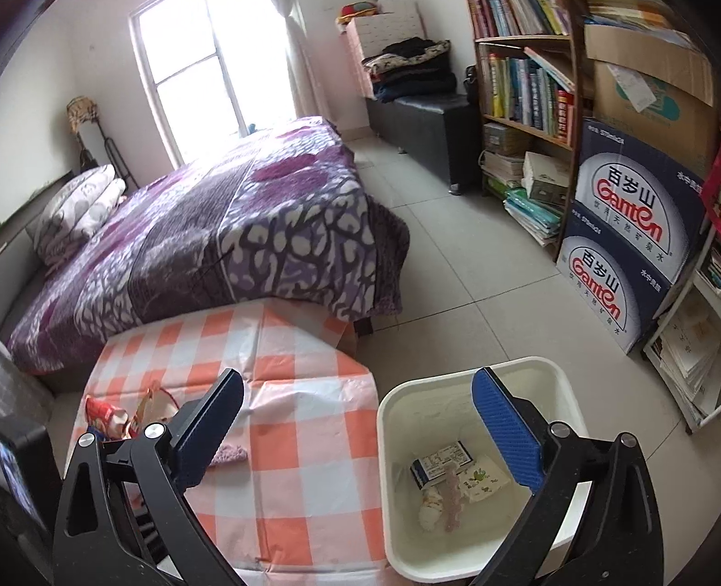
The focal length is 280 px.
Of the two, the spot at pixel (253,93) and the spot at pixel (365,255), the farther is the spot at pixel (253,93).
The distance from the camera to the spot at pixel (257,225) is 0.47m.
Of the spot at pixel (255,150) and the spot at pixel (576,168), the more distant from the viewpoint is the spot at pixel (255,150).
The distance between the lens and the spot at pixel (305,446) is 0.27m.
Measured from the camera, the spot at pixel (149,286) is 0.46m away.
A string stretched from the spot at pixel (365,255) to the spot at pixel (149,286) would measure 0.45m.
